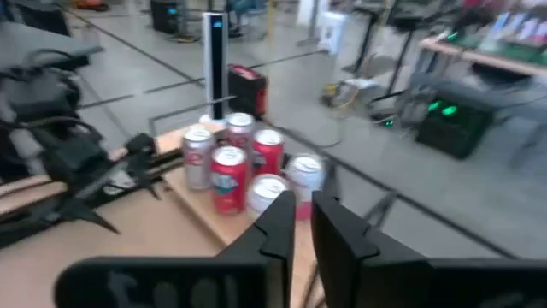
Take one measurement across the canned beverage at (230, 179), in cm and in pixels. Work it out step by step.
Actual size ~ 12.2 cm
Endpoints: (230, 146), (230, 213)
Apparent size = 213 - 146 = 67 px
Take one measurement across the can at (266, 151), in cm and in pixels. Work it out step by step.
Actual size ~ 5.8 cm
Endpoints: (253, 151), (283, 151)
Apparent size = 283 - 253 = 30 px
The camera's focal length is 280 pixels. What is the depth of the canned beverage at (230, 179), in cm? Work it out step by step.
Depth = focal length * actual size / apparent size = 280 * 12.2 / 67 = 51.0 cm
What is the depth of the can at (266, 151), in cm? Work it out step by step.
Depth = focal length * actual size / apparent size = 280 * 5.8 / 30 = 54.1 cm
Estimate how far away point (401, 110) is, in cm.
313.8
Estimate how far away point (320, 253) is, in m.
0.090
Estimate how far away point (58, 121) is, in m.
0.382
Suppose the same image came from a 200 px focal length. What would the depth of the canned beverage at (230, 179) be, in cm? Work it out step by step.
Depth = focal length * actual size / apparent size = 200 * 12.2 / 67 = 36.4 cm
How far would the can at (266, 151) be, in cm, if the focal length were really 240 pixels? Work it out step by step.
Depth = focal length * actual size / apparent size = 240 * 5.8 / 30 = 46.4 cm
